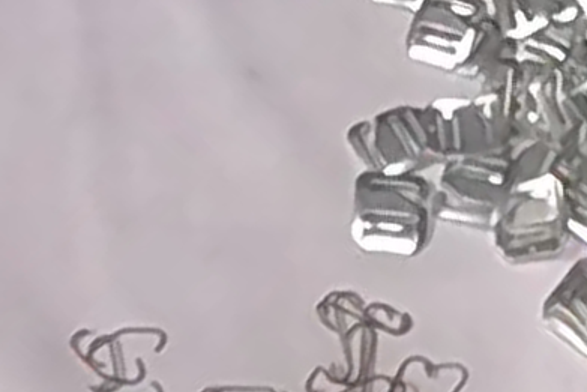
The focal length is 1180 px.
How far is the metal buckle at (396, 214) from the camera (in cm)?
49.7
